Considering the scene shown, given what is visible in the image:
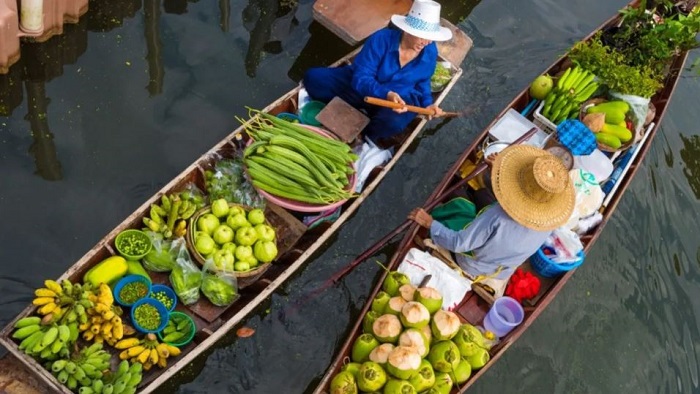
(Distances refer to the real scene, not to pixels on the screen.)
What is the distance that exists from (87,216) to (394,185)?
358 cm

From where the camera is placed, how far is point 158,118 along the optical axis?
7121mm

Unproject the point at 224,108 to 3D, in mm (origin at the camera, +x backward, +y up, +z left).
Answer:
(-7457, 1103, 1564)

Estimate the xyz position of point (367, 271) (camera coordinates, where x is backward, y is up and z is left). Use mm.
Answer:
(-6910, -861, -202)

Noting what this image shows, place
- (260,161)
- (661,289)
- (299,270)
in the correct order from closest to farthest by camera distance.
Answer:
1. (260,161)
2. (299,270)
3. (661,289)

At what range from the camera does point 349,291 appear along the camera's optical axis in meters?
6.69

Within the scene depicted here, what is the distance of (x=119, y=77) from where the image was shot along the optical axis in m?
7.23

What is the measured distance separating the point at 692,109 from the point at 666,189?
83.0 inches

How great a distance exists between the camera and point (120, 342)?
15.4 feet

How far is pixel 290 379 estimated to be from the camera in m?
6.03

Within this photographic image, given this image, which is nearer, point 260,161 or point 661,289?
point 260,161

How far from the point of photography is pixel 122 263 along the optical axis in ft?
16.2

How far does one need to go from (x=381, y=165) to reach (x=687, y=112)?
6.46m

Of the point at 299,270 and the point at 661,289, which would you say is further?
the point at 661,289

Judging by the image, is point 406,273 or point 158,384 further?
point 406,273

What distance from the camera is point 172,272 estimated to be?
16.9ft

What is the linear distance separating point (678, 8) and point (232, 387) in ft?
26.6

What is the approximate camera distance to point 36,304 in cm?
449

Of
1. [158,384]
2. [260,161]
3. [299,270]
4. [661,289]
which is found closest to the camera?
[158,384]

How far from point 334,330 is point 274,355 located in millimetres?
709

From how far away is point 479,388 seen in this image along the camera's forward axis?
654 cm

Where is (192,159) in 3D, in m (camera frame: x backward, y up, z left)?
(-6.94, 0.44, 1.83)

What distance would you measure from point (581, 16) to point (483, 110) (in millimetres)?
3329
